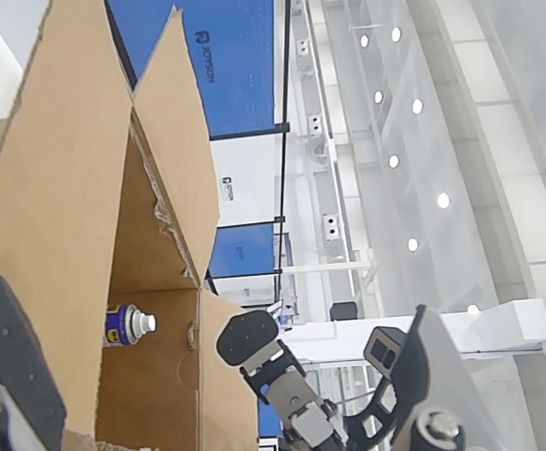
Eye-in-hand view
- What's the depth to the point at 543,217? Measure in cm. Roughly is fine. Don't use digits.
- Six hundred twenty-eight centimetres.
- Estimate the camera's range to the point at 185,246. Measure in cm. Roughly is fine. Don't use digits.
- Forty-seven centimetres.
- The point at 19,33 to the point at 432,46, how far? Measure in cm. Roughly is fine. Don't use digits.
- Eight hundred one centimetres.
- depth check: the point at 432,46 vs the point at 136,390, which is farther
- The point at 432,46.
